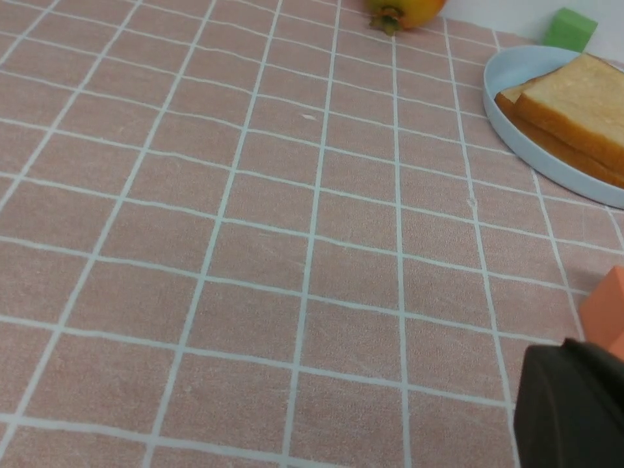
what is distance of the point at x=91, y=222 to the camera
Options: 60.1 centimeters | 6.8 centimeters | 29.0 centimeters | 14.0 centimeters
29.0 centimeters
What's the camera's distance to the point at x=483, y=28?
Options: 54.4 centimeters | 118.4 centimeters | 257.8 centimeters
54.4 centimeters
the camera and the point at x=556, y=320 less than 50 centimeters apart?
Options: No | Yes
Yes
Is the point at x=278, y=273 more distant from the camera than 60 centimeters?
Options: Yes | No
No
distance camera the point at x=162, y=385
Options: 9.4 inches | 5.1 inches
9.4 inches
